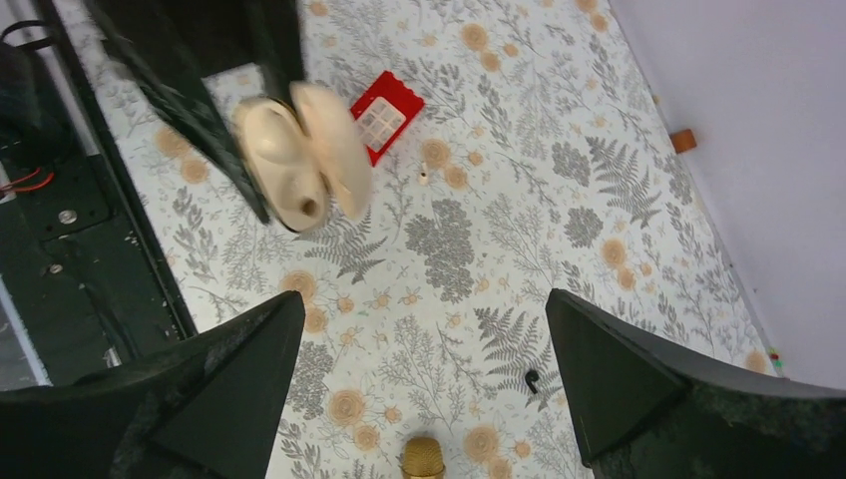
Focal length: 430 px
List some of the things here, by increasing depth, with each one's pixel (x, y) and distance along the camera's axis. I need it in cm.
1. red packet: [386, 108], 54.7 cm
2. orange block: [683, 141], 64.6 cm

